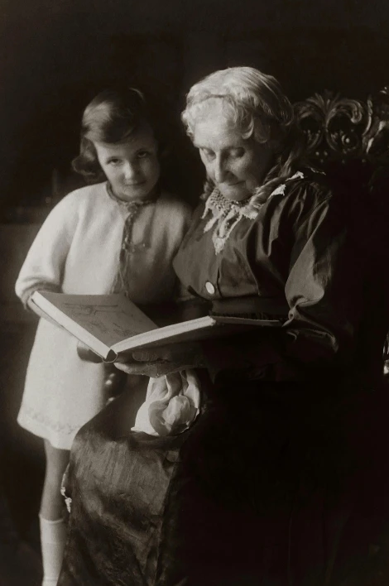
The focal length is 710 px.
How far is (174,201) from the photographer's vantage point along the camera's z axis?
1.74 meters

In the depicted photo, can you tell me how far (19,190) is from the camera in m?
1.79

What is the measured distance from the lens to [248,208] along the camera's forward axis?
1620mm

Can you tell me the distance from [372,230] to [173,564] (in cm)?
85

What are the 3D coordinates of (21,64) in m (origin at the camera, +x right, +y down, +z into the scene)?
(-0.44, -0.58, 1.81)

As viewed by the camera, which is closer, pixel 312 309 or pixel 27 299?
pixel 312 309

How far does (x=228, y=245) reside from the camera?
1.62 meters

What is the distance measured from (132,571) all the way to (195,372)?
456mm

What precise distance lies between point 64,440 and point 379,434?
75 centimetres

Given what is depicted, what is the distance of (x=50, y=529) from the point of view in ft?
5.72

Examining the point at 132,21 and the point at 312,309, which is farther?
the point at 132,21

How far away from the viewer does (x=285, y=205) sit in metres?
1.56

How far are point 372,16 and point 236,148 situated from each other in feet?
1.55

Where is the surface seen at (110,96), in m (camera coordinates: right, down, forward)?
(-0.20, -0.48, 1.74)

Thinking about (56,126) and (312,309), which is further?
(56,126)

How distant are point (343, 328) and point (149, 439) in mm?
498

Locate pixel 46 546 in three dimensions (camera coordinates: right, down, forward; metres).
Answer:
(-0.36, 0.62, 1.74)

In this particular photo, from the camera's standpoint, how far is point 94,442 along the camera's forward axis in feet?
5.50

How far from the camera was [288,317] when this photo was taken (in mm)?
1506

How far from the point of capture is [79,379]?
68.7 inches

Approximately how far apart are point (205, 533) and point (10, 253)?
0.83 meters
